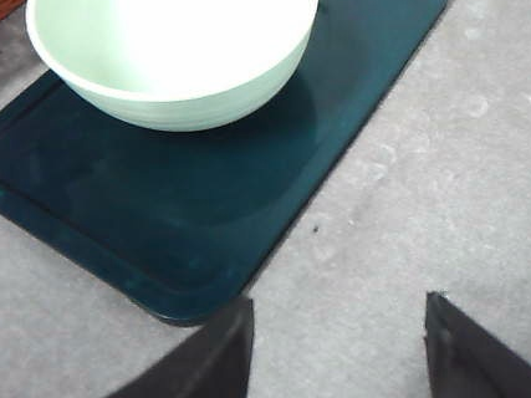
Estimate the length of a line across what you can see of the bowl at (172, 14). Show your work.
Actual span ≈ 12.8 cm
Opposite edges: (26, 18), (313, 18)
Span in the image = 313 - 26 = 287 px
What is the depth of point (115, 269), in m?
0.252
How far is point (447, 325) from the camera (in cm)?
10.8
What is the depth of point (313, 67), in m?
0.323
